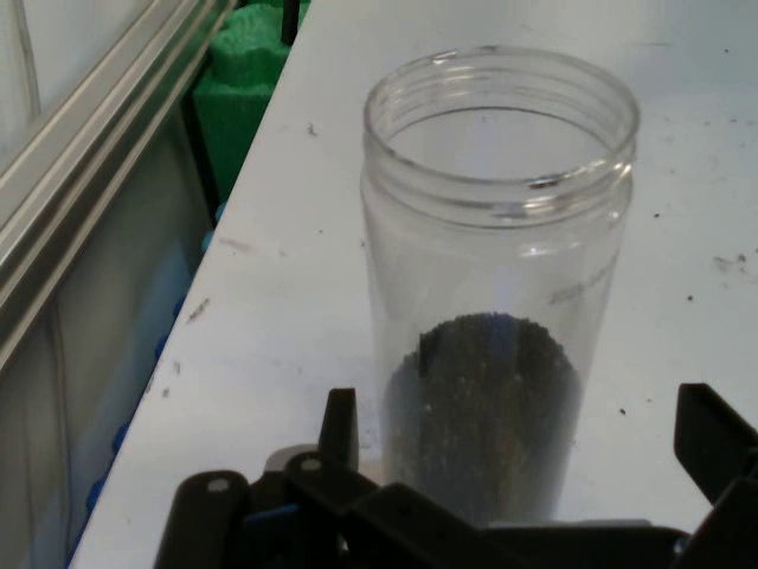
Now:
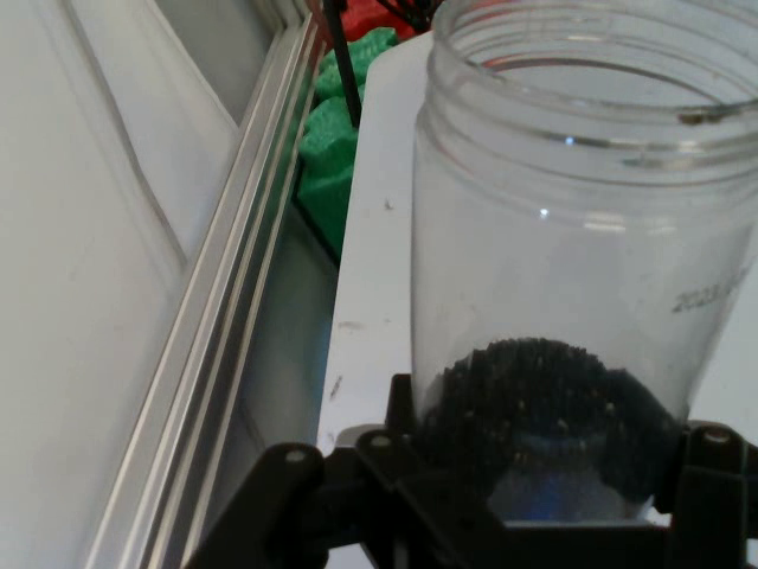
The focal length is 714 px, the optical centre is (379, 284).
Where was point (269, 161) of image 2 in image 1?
[174, 41]
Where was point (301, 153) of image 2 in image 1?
[211, 48]
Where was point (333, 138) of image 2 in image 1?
[254, 45]
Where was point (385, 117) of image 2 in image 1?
[328, 39]
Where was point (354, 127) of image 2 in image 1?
[283, 44]
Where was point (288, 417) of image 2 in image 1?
[102, 336]
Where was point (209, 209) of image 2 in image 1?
[85, 65]
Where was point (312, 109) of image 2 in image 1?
[237, 7]
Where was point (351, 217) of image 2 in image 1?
[263, 128]
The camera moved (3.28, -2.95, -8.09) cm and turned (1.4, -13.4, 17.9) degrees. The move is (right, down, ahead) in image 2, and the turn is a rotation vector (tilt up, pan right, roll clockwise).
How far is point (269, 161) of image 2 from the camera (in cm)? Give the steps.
Match in image 1: (174, 41)
Lens distortion: small
Without the rotation = (174, 41) rotated by (-1.4, 13.4, -17.9) degrees = (287, 117)
Disparity in y = 117 - 161 = -44 px
Pixels from centre = 117 - 284 = -167 px
Depth = (focal length · move down - pixels from centre · move ahead) / disparity = (714 · (-2.95) - (-167) · (-8.09)) / (-44) = (-2106.3 - 1351.03) / (-44) = -3457.33 / (-44) = 78.6 cm
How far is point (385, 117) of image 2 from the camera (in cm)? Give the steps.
Match in image 1: (328, 39)
Lens distortion: small
Without the rotation = (328, 39) rotated by (-1.4, 13.4, -17.9) degrees = (423, 60)
Disparity in y = 60 - 117 = -57 px
Pixels from centre = 60 - 284 = -224 px
Depth = (focal length · move down - pixels from centre · move ahead) / disparity = (714 · (-2.95) - (-224) · (-8.09)) / (-57) = (-2106.3 - 1812.16) / (-57) = -3918.46 / (-57) = 68.7 cm
